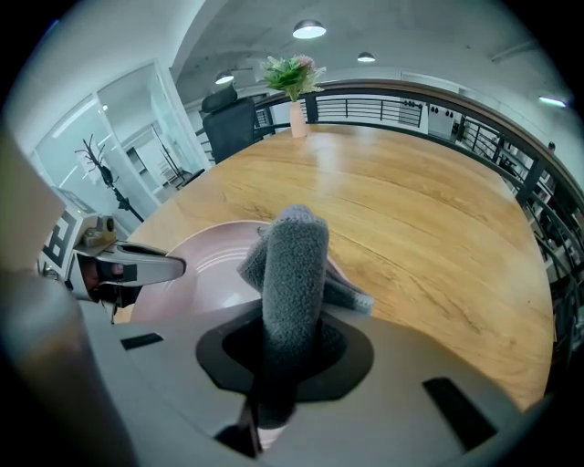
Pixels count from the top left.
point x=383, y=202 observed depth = 18.0 centimetres
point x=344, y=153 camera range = 30.5 centimetres
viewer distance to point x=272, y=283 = 6.9 centimetres
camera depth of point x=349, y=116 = 374.6 centimetres
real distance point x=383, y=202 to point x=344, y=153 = 19.6 centimetres
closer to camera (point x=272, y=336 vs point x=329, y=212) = point x=272, y=336
